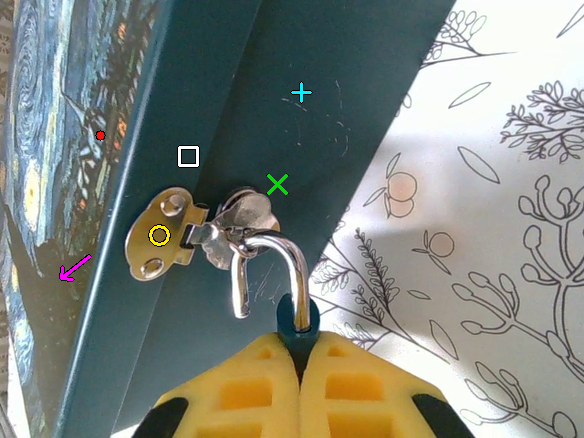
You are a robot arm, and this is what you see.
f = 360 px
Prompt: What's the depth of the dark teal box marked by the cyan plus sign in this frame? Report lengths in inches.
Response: 3.1

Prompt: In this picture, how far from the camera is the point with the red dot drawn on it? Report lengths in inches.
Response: 2.7

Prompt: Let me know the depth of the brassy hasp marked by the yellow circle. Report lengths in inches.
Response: 2.7

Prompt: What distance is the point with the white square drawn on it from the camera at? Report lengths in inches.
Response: 2.6

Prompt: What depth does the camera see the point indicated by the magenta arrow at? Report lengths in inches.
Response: 3.4

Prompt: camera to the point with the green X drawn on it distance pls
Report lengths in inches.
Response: 3.5

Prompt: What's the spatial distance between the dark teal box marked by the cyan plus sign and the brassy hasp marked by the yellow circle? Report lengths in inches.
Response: 1.7

